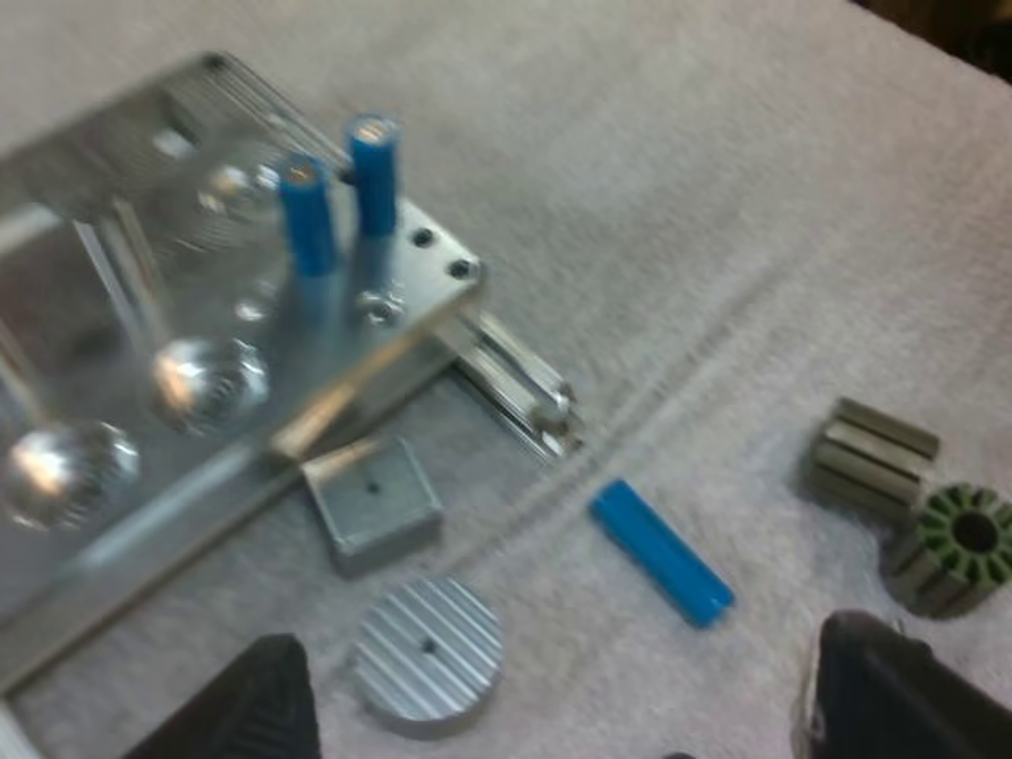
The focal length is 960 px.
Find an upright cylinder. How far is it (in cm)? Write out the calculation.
Pixel: (310, 214)
Edges: (286, 217), (331, 213)
Size in the image = √((331 - 286)² + (217 - 213)²) = 45 px
Actual size ≈ 1.6 cm
Distance = focal length · actual size / size in the image = 960 · 1.6 / 45 = 34.1 cm
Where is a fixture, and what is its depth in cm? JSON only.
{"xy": [158, 364], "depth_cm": 34.7}
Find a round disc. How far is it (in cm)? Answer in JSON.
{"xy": [429, 650], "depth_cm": 32.4}
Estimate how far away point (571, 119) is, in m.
0.509
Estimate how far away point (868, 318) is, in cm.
44.5
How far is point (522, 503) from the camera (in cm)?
38.5
